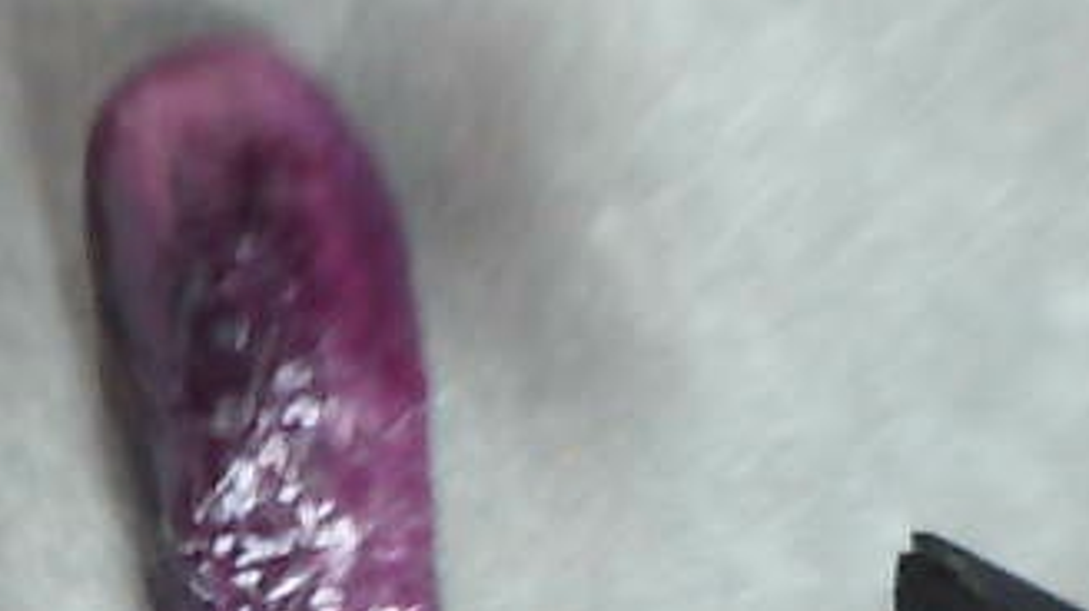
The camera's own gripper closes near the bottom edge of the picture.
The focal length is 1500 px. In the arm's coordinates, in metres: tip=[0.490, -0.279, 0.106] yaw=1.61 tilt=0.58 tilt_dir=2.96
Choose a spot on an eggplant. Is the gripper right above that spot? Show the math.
Eggplant: pixel (247, 244)
Where the gripper would land: (331, 594)
Gap right in the image ≈ -0.011 m
Gap up in the image ≈ 0.043 m
Image right, in the arm's axes = (cos(yaw), sin(yaw)) = (cos(1.61), sin(1.61)) = (-0.039, 0.999)
Image up, in the arm's axes = (-sin(yaw), cos(yaw)) = (-0.999, -0.039)
Move = gap right * image right + gap up * image up = -0.011 * (-0.039, 0.999) + 0.043 * (-0.999, -0.039) = (-0.043, -0.013) m
New position = tip + move = (0.490, -0.279) + (-0.043, -0.013) = (0.447, -0.292) m
Length of the move = sqrt((-0.043)^2 + (-0.013)^2) = 0.045 m
Lined up (within 0.02 m)? 0.045 >= 0.02, so no
